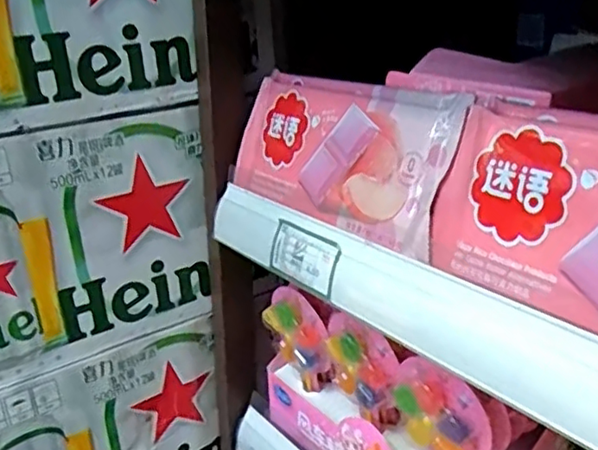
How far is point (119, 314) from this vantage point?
485 millimetres

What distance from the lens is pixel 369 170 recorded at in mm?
371

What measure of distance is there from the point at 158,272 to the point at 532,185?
0.309 meters

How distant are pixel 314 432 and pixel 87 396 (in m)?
0.175

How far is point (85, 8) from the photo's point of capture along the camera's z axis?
0.454 meters

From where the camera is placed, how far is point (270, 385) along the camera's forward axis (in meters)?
0.518

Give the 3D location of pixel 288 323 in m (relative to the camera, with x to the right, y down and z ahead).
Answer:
(-0.008, 0.072, 0.468)

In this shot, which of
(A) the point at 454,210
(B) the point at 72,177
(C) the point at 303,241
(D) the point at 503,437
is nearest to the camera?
(A) the point at 454,210

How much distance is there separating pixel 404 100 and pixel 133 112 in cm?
21.5

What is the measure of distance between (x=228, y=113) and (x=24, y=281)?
0.626 feet

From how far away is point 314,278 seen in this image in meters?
0.389

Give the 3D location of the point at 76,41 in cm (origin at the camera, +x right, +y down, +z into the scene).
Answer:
(-15.2, -12.6, 43.3)

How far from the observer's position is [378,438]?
0.420 meters

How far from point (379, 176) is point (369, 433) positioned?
17.8 cm

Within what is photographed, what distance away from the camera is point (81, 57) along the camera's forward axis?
0.436 metres

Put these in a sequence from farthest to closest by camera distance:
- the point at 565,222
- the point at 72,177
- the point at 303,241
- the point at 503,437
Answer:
the point at 72,177
the point at 303,241
the point at 503,437
the point at 565,222

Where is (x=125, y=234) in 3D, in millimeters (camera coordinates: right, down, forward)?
(-129, 7, 473)

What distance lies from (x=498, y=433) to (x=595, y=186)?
0.170 meters

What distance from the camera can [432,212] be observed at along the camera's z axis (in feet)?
1.083

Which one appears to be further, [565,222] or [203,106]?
[203,106]

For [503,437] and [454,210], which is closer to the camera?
[454,210]

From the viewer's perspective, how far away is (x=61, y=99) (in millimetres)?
443
